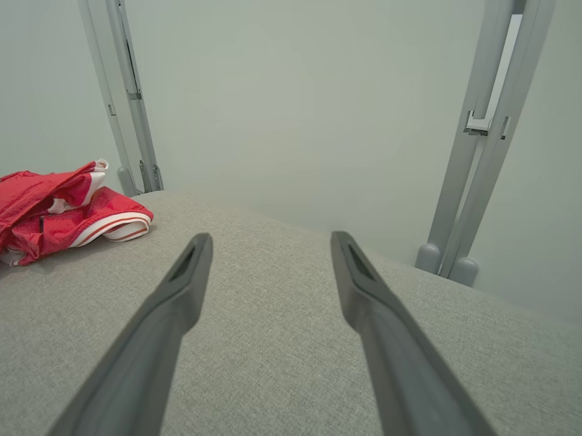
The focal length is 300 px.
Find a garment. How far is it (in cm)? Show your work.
Position in the image: (32, 215)
Edges: (4, 176), (34, 259)
Span in the image = sqrt((34 - 4)^2 + (259 - 176)^2) = 88 px
Real span ≈ 11.1 cm
Depth = focal length * real span / span in the image = 300 * 11.1 / 88 = 37.8 cm
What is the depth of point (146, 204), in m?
0.535
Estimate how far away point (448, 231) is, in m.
0.571
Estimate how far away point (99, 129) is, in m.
0.997
